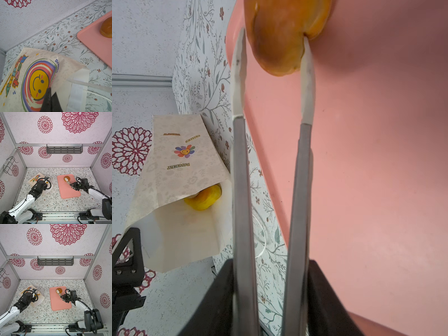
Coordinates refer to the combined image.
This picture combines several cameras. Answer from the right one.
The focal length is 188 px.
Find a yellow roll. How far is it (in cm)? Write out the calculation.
Location: (205, 197)
Edges: (190, 206), (222, 191)
Size in pixels = √((222 - 190)² + (206 - 191)²) = 35 px
Real size ≈ 8.6 cm
Depth = focal length · real size / size in pixels = 188 · 8.6 / 35 = 46.2 cm
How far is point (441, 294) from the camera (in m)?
0.130
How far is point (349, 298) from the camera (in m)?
0.199
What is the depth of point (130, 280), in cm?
30.2
